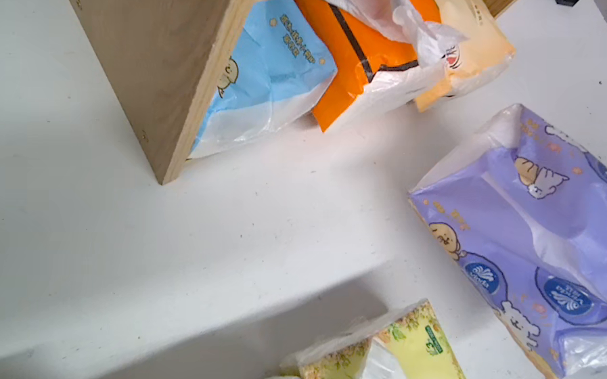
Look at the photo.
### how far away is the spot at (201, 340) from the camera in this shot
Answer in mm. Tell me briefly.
The depth is 273 mm.

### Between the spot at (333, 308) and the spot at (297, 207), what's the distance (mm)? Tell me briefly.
That's roughly 69 mm.

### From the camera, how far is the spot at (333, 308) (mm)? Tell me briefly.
313 mm or so.

